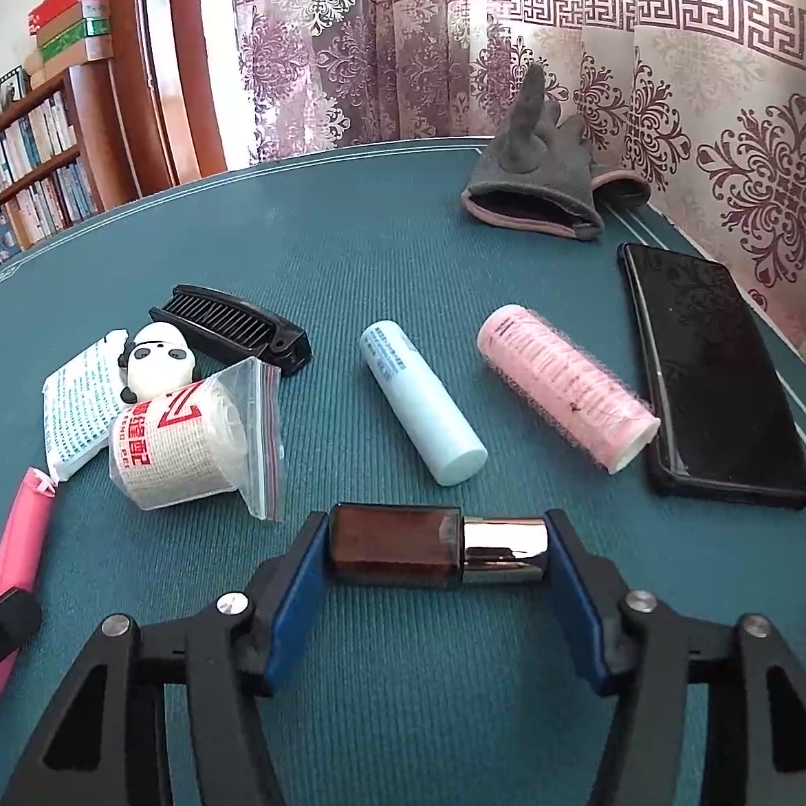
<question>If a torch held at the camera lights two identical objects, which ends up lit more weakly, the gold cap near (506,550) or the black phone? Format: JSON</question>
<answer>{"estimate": "the black phone"}</answer>
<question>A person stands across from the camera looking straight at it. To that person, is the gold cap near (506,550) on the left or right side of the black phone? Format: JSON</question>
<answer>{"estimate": "right"}</answer>
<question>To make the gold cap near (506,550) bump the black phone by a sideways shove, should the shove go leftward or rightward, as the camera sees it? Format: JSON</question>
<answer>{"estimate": "rightward"}</answer>
